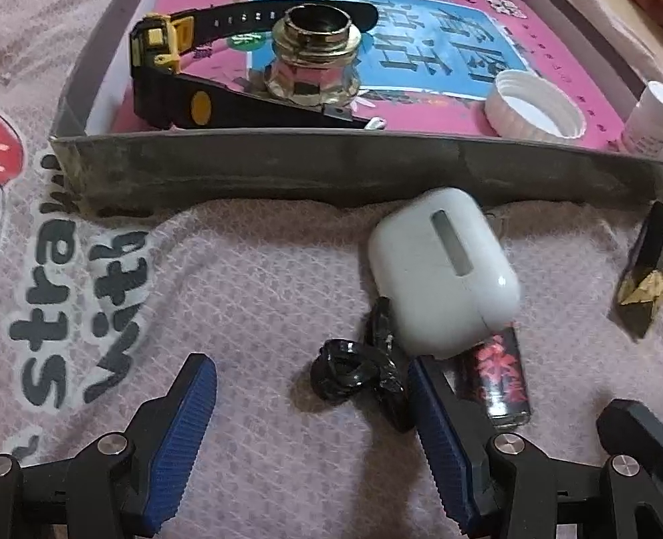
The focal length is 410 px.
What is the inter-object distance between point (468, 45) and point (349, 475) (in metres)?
0.232

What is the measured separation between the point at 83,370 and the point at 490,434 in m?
0.113

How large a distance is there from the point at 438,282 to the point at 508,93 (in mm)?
119

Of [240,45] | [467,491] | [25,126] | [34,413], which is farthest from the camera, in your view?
[240,45]

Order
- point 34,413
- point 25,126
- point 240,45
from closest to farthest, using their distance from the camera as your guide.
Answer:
point 34,413, point 25,126, point 240,45

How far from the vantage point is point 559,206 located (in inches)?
6.69

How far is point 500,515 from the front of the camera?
6.3 cm

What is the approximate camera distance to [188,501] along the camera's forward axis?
100 mm

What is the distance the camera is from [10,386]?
98 mm

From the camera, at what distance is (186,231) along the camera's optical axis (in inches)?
5.13

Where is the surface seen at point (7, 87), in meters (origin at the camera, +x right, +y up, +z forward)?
(-0.176, 0.098, 0.156)

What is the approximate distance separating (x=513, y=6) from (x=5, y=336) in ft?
1.257

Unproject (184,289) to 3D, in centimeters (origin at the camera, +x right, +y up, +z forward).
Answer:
(-4.7, -0.7, 12.6)

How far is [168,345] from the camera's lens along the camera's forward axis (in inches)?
4.62

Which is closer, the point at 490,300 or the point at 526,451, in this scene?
the point at 526,451

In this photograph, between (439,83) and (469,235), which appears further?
(439,83)

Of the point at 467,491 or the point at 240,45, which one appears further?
the point at 240,45

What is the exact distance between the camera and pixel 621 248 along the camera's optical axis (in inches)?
6.65

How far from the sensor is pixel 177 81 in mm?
121

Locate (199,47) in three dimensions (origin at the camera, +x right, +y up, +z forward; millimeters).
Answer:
(-65, 110, 177)

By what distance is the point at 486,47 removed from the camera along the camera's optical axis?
0.709ft

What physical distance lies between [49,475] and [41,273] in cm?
7.7

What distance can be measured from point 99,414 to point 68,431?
12 millimetres
